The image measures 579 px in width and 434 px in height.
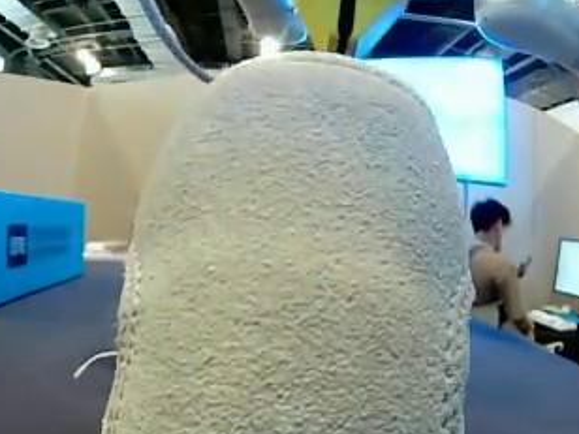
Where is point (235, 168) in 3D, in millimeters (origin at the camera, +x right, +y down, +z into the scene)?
(-9, -8, 65)

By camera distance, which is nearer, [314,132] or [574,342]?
[314,132]

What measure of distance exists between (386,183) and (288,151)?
0.017m

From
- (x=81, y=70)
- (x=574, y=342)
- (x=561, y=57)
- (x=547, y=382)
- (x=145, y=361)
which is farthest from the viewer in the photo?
(x=81, y=70)

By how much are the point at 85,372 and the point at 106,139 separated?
8.677ft

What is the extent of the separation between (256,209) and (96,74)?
21.358 ft

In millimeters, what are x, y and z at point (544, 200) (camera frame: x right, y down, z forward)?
(1672, -201, 2254)

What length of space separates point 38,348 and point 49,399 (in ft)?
0.341

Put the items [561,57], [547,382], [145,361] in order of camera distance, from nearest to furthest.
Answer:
[145,361], [547,382], [561,57]

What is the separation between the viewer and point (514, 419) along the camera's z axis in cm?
19.5

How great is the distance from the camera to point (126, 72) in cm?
541.7

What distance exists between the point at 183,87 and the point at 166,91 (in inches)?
4.71

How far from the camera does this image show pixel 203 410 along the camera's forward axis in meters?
0.051

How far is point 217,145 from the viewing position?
6.7cm

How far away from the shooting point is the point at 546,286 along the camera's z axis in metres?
2.255

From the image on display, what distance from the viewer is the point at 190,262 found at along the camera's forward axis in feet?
0.198

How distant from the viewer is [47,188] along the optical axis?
93.04 inches

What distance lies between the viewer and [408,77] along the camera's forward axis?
1910 mm

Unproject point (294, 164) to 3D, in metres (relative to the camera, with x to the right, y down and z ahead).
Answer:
(0.001, -0.009, 0.064)

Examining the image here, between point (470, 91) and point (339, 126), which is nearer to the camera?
point (339, 126)

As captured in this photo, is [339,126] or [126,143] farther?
[126,143]

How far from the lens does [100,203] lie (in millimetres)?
2514
